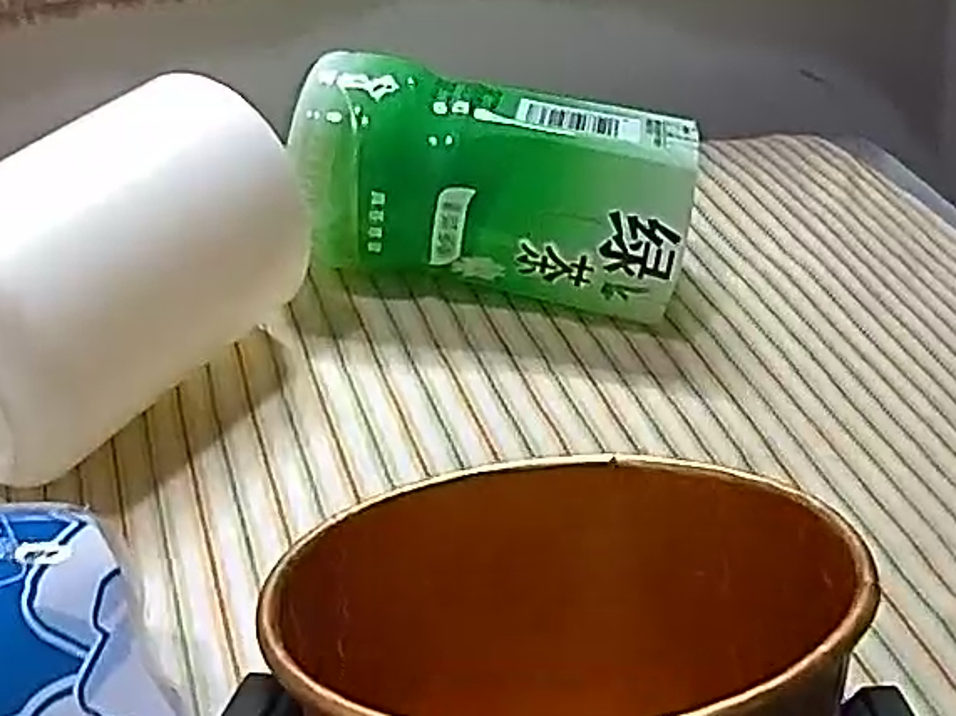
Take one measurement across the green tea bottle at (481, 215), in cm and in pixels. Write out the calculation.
Physical size: about 6.2 cm
Edge pixels: (465, 290), (509, 86)
Apparent size = sqrt((509 - 465)^2 + (290 - 86)^2) = 209 px
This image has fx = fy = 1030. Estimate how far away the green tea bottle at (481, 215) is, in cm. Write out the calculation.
Distance = focal length * physical size / apparent size = 1030 * 6.2 / 209 = 30.6 cm
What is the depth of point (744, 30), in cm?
45.5
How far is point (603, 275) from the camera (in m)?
0.29
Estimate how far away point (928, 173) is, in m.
0.58
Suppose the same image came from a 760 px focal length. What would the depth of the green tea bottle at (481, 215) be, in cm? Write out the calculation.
Distance = focal length * physical size / apparent size = 760 * 6.2 / 209 = 22.5 cm
